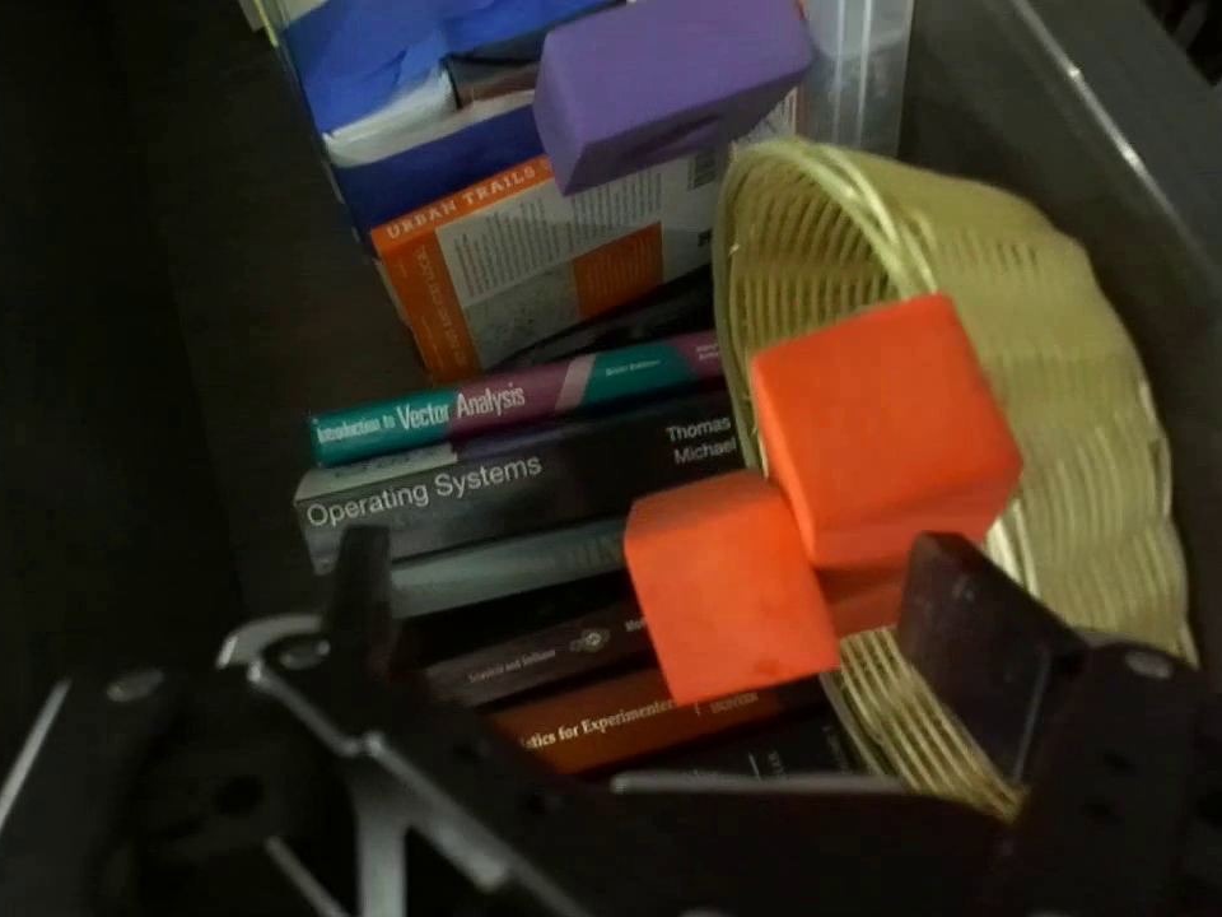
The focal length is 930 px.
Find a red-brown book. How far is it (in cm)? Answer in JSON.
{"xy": [611, 721], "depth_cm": 37.6}
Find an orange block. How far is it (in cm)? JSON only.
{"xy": [895, 460], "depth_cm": 16.7}
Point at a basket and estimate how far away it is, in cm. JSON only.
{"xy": [815, 233], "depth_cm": 29.6}
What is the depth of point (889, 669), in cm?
35.0
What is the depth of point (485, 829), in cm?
8.0
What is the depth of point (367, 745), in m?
0.092
